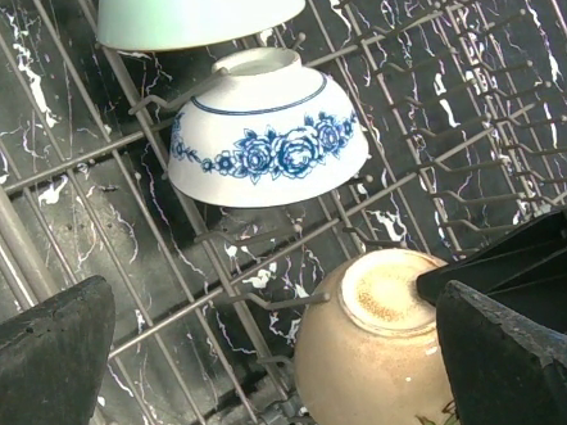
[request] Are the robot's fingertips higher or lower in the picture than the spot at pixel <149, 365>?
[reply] higher
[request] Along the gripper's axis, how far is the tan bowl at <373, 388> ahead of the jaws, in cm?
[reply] 2.6 cm
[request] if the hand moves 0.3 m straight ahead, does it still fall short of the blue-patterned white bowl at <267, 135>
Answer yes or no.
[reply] no
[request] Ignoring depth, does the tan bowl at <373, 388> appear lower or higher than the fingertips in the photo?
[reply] lower
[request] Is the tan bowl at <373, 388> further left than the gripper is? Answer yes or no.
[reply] no
